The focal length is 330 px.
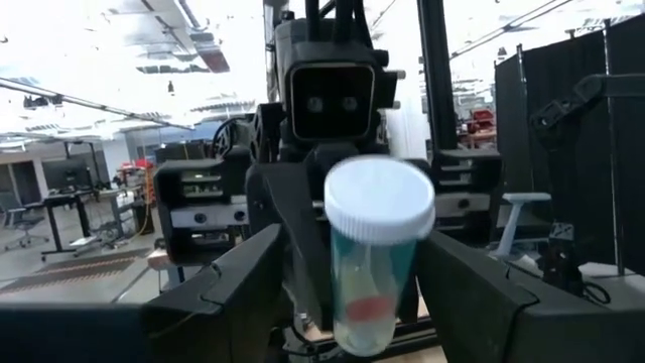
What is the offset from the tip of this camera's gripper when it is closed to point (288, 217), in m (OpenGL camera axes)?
(-0.027, 0.004, -0.045)

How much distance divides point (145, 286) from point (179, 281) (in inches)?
84.96

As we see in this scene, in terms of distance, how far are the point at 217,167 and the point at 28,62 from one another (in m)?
5.73

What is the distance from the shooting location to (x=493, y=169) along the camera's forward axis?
17.4 centimetres

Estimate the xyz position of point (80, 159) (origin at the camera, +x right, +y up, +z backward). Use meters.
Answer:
(-3.753, 0.377, -4.959)

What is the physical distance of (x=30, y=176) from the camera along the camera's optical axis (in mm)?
4987

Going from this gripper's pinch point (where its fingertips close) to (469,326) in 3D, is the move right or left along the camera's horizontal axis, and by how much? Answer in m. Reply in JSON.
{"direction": "right", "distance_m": 0.023}

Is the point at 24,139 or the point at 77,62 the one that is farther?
the point at 24,139

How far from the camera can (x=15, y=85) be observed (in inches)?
175.81

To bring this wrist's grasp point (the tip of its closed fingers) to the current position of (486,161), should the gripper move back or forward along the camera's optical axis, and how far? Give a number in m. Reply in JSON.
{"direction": "forward", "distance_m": 0.065}

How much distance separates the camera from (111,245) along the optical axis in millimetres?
5015

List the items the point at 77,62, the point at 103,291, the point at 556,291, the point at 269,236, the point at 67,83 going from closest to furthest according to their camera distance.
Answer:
the point at 556,291
the point at 269,236
the point at 103,291
the point at 77,62
the point at 67,83

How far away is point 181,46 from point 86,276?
3.15 metres

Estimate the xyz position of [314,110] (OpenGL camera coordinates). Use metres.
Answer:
(-0.006, 0.045, -0.201)

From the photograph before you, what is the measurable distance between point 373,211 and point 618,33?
2366mm

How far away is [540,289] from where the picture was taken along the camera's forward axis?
6.5cm

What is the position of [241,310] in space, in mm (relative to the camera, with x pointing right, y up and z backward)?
(-17, -25, -64)

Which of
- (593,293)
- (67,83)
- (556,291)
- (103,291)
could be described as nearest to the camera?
(556,291)

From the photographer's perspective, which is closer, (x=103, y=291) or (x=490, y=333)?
(x=490, y=333)

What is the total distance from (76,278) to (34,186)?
7.462 ft

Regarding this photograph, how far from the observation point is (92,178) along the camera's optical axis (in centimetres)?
504.2

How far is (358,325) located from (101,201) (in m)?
6.12

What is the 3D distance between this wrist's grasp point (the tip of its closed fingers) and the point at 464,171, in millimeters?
97

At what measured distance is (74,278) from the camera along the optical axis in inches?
149.05

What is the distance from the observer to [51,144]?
4.98 metres

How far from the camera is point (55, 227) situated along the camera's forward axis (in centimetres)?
490.8
